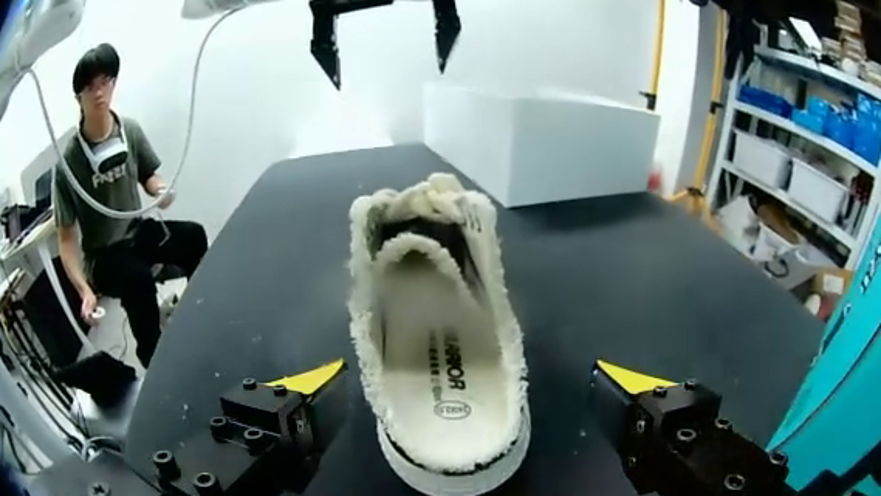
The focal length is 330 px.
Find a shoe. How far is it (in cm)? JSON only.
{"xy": [421, 253], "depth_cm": 17.5}
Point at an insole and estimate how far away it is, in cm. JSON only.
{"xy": [449, 392], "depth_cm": 14.8}
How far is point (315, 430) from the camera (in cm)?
7.1
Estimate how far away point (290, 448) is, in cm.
5.8
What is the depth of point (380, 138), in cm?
128.3
